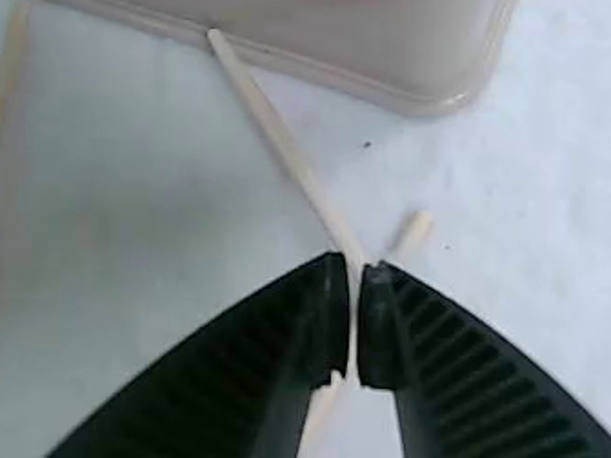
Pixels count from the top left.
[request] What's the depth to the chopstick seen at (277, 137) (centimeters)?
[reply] Approx. 21.9 cm.
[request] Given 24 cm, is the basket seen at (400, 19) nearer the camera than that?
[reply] Yes.
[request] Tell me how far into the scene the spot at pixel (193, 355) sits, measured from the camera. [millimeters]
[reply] Approx. 115 mm.
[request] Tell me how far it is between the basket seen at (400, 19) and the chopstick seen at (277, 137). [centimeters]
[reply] Approx. 6.0 cm.
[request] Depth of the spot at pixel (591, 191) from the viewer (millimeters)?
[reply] Approx. 203 mm.
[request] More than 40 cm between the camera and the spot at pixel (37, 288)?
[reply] No.
